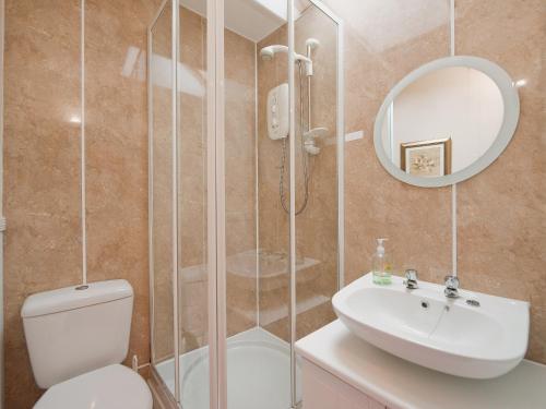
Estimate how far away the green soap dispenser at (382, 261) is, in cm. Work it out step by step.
Edge pixels: (380, 237), (382, 285)
Actual size: about 20.8 cm
Size in pixels = sqrt((382 - 380)^2 + (285 - 237)^2) = 48 px
Focal length: about 240 px
Depth = focal length * actual size / size in pixels = 240 * 20.8 / 48 = 104.0 cm
